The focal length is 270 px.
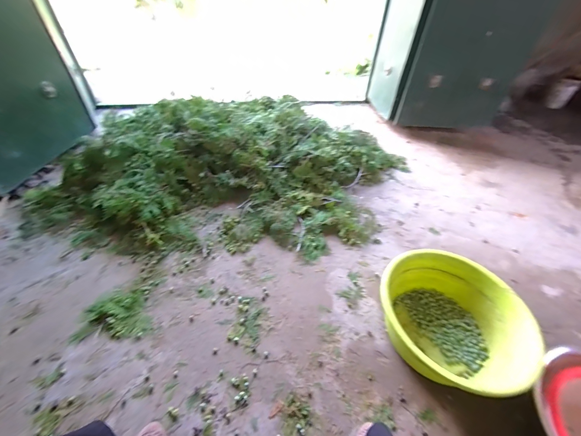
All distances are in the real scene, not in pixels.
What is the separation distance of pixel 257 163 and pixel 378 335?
0.968m

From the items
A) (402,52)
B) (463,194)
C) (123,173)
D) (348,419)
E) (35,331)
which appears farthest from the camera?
(402,52)

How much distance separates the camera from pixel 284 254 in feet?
3.882

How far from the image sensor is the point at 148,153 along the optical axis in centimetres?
141.7

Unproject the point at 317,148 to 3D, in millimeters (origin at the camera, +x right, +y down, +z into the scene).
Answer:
(144, -377, 1444)

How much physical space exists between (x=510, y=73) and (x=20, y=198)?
292.7cm

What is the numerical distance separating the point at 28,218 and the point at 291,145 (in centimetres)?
133.7

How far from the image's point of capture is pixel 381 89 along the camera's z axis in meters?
2.016

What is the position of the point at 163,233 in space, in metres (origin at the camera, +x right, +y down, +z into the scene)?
(-0.571, 0.069, 1.196)

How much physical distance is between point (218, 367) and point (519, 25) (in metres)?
2.357

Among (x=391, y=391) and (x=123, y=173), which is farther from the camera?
(x=123, y=173)

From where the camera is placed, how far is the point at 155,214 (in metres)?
1.224

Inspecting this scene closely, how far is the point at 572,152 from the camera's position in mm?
1957

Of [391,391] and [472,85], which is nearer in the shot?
[391,391]

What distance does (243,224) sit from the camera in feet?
4.122

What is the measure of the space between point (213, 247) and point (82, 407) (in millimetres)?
647

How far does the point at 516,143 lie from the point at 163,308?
8.535 feet

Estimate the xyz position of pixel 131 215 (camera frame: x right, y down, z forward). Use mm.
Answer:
(-714, -11, 1200)

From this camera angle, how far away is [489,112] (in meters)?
1.888

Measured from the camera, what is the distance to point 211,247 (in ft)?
3.922

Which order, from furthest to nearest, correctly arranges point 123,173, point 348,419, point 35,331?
point 123,173 > point 35,331 > point 348,419

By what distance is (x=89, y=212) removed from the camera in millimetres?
1316

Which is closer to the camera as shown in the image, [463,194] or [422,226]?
[422,226]
